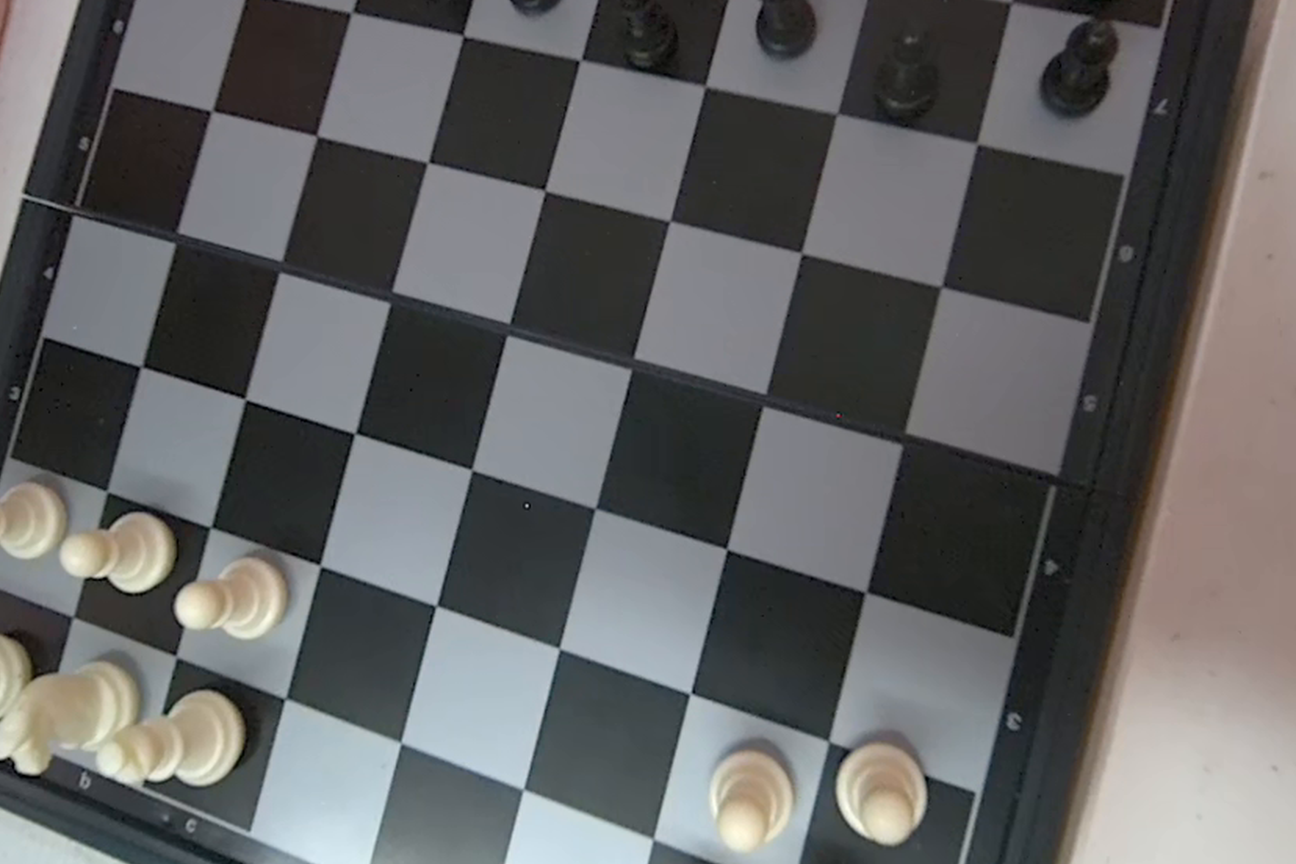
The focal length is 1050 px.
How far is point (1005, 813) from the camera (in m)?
0.191
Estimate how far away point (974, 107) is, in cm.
20.5
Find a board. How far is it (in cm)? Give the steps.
Pixel: (667, 382)
Endpoints: (12, 238), (1136, 523)
Size in pixels = sqrt((1136 - 12)^2 + (523 - 238)^2) = 1160 px
Real size: about 24.8 cm
Depth = focal length * real size / size in pixels = 1050 * 24.8 / 1160 = 22.4 cm
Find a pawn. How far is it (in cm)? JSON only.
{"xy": [126, 551], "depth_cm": 22.6}
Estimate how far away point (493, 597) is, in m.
0.216
